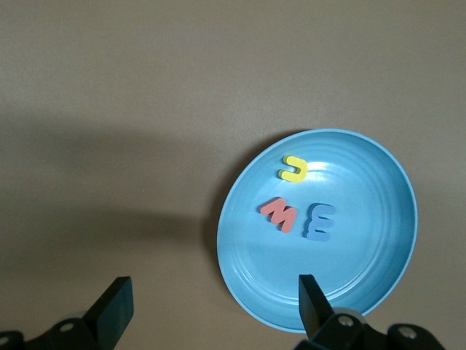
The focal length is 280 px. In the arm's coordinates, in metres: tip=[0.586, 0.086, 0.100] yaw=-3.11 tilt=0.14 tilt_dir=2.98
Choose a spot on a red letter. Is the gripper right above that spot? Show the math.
Red letter: at (279, 214)
Going straight down, the gripper lands at: (206, 224)
Offset right in the picture ≈ 0.068 m
Offset up in the picture ≈ 0.009 m
Picture right, in the arm's axes = (cos(yaw), sin(yaw)) = (cos(-3.11), sin(-3.11)) = (-1.000, -0.032)
Picture up, in the arm's axes = (-sin(yaw), cos(yaw)) = (0.032, -1.000)
Move = offset right · picture right + offset up · picture up = 0.068 · (-1.000, -0.032) + 0.009 · (0.032, -1.000) = (-0.068, -0.011) m
Goal = tip + move = (0.586, 0.086) + (-0.068, -0.011) = (0.518, 0.075) m
Length of the move = √((-0.068)² + (-0.011)²) = 0.069 m
Lined up (within 0.02 m)? 0.069 ≥ 0.02, so no
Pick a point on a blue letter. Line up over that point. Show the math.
Blue letter: at (320, 222)
Going straight down, the gripper lands at: (206, 224)
Offset right in the picture ≈ 0.110 m
Offset up in the picture ≈ -0.003 m
Picture right, in the arm's axes = (cos(yaw), sin(yaw)) = (cos(-3.11), sin(-3.11)) = (-1.000, -0.032)
Picture up, in the arm's axes = (-sin(yaw), cos(yaw)) = (0.032, -1.000)
Move = offset right · picture right + offset up · picture up = 0.110 · (-1.000, -0.032) + (-0.003) · (0.032, -1.000) = (-0.110, -0.001) m
Goal = tip + move = (0.586, 0.086) + (-0.110, -0.001) = (0.476, 0.085) m
Length of the move = √((-0.110)² + (-0.001)²) = 0.110 m
Already lined up (within 0.02 m)? 0.110 ≥ 0.02, so no
